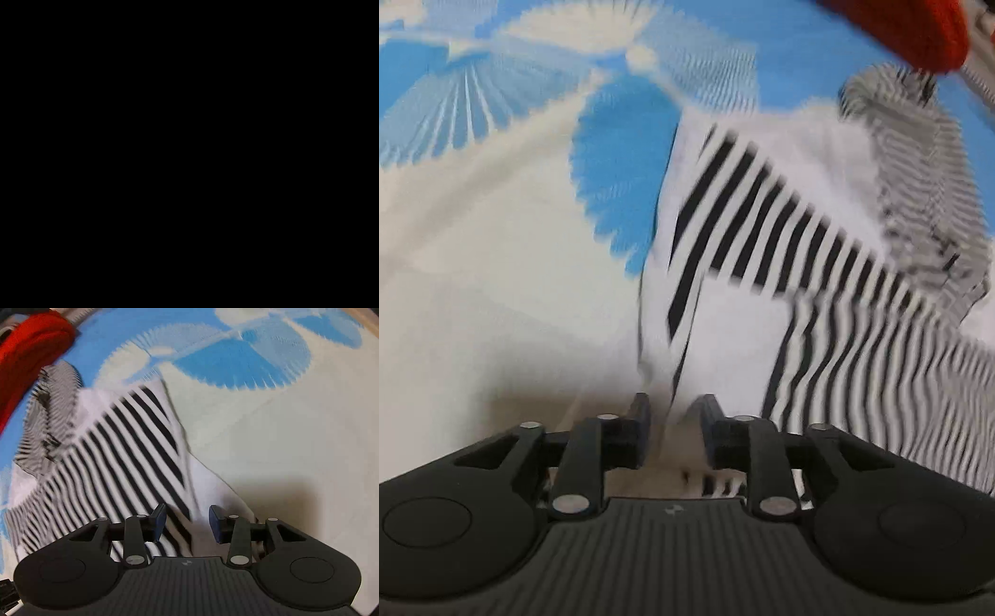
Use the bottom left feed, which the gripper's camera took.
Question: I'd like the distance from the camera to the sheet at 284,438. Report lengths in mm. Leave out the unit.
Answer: 178

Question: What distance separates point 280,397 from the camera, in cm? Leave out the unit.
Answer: 19.4

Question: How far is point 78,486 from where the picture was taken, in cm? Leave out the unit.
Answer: 21.5

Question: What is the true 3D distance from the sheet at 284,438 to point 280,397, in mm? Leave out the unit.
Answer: 60

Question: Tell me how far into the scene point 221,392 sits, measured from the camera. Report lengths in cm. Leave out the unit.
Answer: 21.5

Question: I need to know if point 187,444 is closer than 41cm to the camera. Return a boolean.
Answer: True

